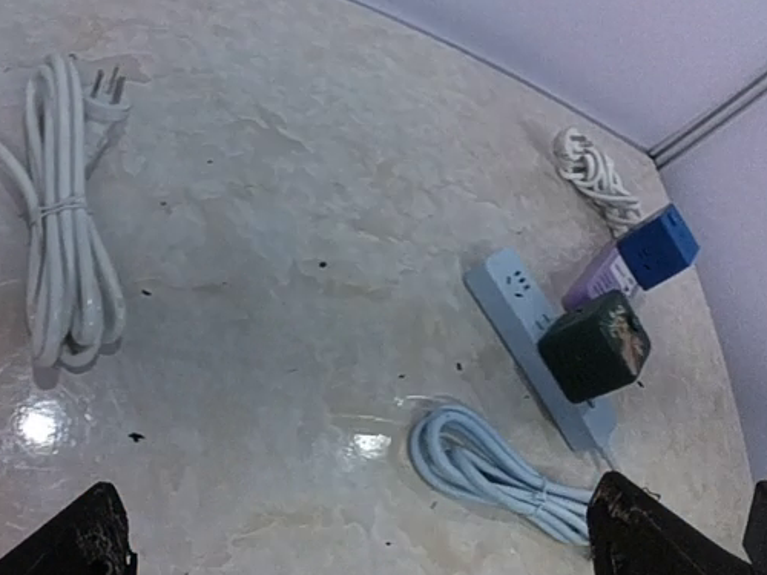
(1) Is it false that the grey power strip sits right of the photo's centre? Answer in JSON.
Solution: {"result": "no"}
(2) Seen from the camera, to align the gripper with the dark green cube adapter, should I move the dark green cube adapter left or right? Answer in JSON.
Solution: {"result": "left"}
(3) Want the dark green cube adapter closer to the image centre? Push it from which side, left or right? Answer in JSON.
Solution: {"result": "right"}
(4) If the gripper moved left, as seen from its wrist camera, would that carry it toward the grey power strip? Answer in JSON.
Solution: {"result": "no"}
